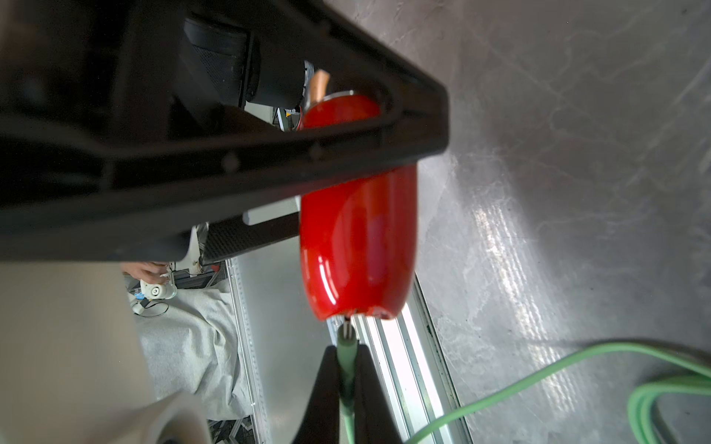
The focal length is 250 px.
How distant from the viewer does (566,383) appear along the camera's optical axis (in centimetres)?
13.2

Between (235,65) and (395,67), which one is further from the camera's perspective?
(235,65)

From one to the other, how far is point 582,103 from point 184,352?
1.001 meters

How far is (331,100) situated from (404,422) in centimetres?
26.5

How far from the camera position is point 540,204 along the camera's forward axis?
0.439ft

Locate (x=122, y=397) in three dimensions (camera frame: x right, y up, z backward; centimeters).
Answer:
(-6.2, -4.7, -6.9)

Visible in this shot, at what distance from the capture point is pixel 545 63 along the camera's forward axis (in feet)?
0.417

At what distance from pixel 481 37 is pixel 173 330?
1004 millimetres

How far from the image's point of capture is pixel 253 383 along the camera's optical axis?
558 mm

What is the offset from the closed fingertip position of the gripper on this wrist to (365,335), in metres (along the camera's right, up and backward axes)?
(0.018, -0.062, -0.160)

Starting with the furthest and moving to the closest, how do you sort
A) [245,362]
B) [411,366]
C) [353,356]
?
[245,362] > [411,366] > [353,356]

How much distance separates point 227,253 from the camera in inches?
4.11

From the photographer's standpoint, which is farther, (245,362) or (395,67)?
(245,362)

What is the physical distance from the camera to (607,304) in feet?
0.386

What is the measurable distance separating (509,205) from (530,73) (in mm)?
66

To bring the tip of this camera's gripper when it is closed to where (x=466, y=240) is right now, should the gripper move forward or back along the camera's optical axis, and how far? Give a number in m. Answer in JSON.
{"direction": "forward", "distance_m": 0.071}

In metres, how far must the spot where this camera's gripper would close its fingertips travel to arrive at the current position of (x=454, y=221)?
0.116

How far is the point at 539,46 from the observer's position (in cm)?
12.8

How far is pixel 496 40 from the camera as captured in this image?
0.468 ft

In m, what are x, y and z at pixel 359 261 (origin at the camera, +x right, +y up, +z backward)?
(0.003, -0.010, -0.059)

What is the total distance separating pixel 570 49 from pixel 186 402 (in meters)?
0.206

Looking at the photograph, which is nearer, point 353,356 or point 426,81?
point 426,81

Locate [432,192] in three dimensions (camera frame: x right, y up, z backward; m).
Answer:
(0.062, 0.017, -0.183)

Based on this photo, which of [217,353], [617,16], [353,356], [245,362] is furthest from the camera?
[217,353]

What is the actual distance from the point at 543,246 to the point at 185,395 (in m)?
0.170

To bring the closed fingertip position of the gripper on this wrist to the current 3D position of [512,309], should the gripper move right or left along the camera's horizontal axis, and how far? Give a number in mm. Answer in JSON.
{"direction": "right", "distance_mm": 98}

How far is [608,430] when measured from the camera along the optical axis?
0.122 m
